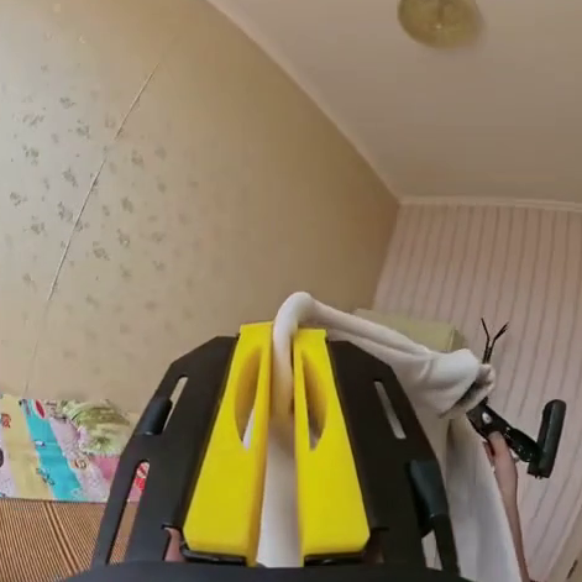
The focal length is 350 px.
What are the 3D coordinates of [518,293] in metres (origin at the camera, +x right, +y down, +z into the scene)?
(1.737, -0.018, 2.348)

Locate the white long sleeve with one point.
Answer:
[463, 431]

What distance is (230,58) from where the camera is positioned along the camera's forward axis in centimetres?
189.0

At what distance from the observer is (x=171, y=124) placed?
67.18 inches

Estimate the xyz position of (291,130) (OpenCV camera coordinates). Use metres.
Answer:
(0.003, -1.094, 2.258)

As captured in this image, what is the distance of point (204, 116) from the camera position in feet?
6.01

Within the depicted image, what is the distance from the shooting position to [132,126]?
157.2 centimetres

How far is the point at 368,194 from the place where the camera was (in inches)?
113.87

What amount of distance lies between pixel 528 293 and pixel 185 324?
2.43 meters

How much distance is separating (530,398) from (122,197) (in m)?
2.82

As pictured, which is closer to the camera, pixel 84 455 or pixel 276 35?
pixel 84 455

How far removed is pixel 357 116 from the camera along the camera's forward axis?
238.3cm

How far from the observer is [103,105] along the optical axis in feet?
4.78

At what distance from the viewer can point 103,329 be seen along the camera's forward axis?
61.02 inches

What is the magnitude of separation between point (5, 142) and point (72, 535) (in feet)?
5.16

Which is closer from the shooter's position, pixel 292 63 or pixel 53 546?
pixel 53 546

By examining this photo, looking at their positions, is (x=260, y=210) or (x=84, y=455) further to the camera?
(x=260, y=210)

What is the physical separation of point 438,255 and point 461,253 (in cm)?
20.4
